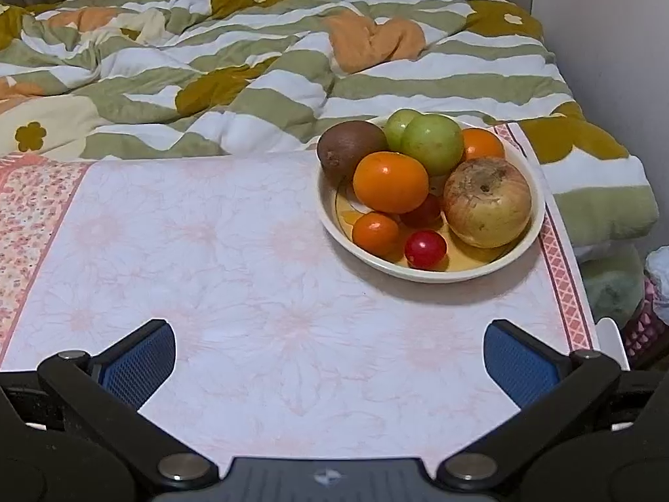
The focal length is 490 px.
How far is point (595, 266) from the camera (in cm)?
63.0
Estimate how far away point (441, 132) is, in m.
0.381
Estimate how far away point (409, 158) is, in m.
0.372
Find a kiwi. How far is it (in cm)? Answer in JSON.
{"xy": [345, 144], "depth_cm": 40.2}
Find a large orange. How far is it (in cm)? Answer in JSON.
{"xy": [389, 182], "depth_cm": 36.4}
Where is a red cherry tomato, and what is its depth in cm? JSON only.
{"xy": [425, 247], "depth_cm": 36.5}
